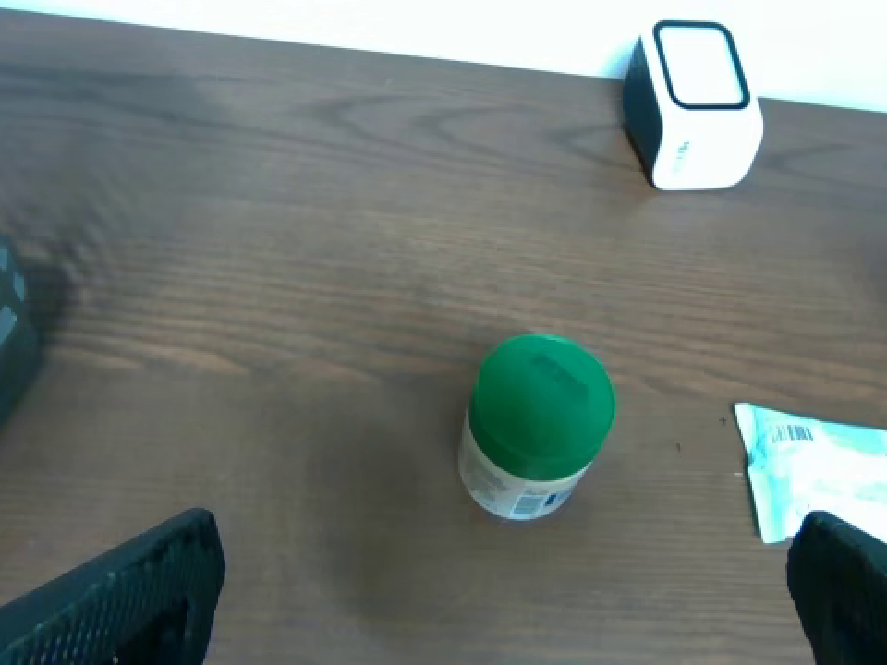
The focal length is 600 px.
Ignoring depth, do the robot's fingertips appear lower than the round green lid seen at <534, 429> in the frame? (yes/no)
Yes
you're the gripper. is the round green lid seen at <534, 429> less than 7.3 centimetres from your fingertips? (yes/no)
No
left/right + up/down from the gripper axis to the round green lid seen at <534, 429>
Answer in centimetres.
Right by 1.5 centimetres, then down by 8.2 centimetres
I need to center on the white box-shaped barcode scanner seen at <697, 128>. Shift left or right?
Right
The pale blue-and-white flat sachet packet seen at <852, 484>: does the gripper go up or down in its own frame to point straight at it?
Down
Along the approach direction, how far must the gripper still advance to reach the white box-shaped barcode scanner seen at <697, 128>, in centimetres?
About 40.8 centimetres
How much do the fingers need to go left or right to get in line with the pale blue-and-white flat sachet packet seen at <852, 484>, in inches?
Right by 7.9 inches
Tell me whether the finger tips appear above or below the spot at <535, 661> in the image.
Above
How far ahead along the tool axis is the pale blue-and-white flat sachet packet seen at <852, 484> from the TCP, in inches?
About 7.8 inches
